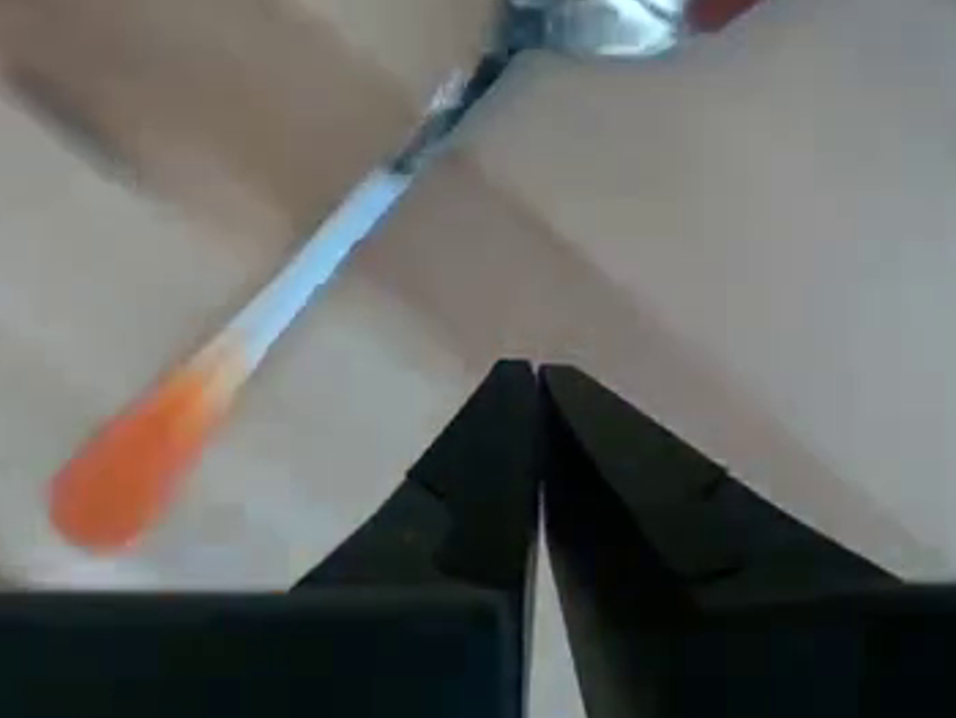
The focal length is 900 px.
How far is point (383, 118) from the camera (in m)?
0.15
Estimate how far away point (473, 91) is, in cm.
14.2
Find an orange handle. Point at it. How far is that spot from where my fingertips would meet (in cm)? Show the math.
Where the fingertips would meet: at (547, 408), depth: about 10.9 cm
Orange handle: at (116, 484), depth: about 18.4 cm
Ahead = object depth - fingertip depth = 18.4 - 10.9 = 7.5 cm
Right of the fingertips: about -8.2 cm
Down from the fingertips: about 2.9 cm
Distance = sqrt(ahead^2 + right^2 + down^2) = sqrt(7.5^2 + (-8.2)^2 + 2.9^2) = 11.5 cm
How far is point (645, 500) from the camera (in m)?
0.07
